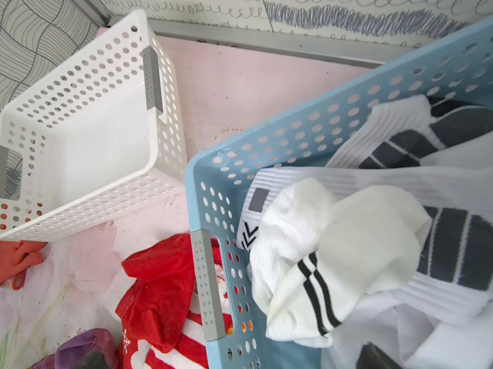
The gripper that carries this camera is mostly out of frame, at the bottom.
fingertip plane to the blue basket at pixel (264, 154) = 17.9 centimeters
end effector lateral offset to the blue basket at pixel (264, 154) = Right: 3.1 centimeters
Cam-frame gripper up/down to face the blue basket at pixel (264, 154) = Up
